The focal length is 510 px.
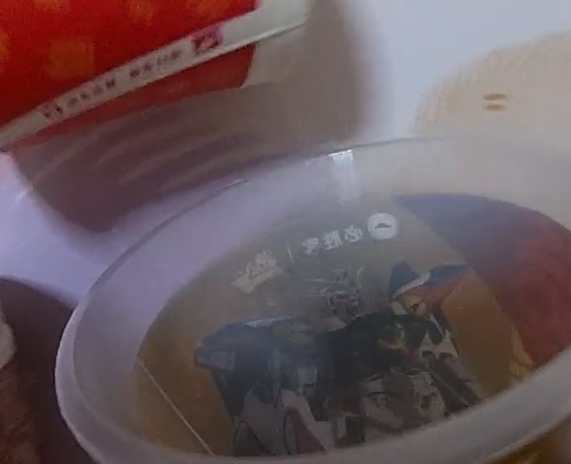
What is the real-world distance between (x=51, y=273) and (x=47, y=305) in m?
0.010

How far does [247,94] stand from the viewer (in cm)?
14.1

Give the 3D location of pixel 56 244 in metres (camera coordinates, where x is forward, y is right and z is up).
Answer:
(0.140, -0.069, -0.002)

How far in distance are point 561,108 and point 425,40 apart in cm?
5.8

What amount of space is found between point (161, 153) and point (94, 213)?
0.026 m

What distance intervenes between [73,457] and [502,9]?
21.0 cm

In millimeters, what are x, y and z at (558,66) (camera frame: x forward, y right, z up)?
(154, 93, 62)

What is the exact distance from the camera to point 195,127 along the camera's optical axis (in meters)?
0.141

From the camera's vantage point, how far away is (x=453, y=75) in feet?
0.491

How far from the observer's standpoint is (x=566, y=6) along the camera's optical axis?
15.0cm

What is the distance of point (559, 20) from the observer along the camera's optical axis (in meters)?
0.151

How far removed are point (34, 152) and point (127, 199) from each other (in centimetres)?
3.3

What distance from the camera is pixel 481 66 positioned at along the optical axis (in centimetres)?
15.0

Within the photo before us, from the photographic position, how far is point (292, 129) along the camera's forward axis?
5.72 inches

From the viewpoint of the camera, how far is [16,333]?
0.468 ft

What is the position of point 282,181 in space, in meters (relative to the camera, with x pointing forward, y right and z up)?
(0.140, -0.001, 0.014)

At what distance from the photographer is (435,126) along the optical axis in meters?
0.151

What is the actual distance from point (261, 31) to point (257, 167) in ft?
0.207
